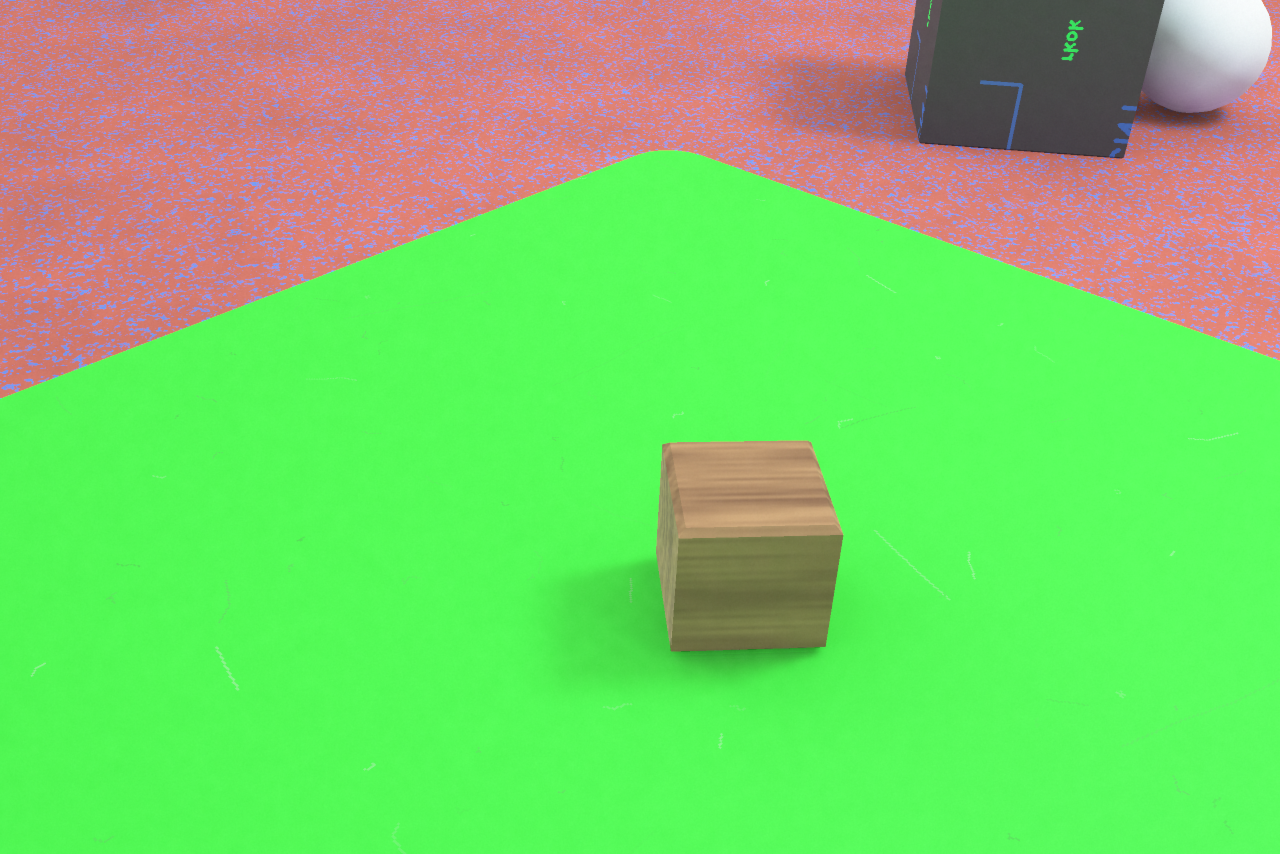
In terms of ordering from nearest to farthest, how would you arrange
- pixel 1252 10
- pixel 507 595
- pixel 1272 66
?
pixel 507 595, pixel 1252 10, pixel 1272 66

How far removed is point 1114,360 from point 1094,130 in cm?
17.1

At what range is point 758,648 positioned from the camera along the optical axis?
264 mm

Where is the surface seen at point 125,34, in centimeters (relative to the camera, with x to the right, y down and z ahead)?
(-24.0, -18.3, 59.7)

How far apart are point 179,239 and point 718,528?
25.1 cm

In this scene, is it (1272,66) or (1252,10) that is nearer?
(1252,10)

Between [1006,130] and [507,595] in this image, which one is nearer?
[507,595]

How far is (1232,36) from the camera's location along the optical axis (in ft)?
1.717

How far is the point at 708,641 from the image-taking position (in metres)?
0.262

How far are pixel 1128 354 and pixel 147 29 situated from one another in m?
0.470

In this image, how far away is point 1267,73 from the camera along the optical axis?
61.6cm

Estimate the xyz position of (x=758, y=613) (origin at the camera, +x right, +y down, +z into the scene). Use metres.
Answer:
(0.024, 0.038, 0.258)

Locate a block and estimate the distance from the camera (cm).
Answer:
(746, 545), 24.8 cm

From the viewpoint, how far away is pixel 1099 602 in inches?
11.13

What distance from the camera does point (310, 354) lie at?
1.176ft

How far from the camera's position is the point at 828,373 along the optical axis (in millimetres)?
361

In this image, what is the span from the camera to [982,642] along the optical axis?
0.887 ft

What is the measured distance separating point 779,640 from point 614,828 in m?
0.056
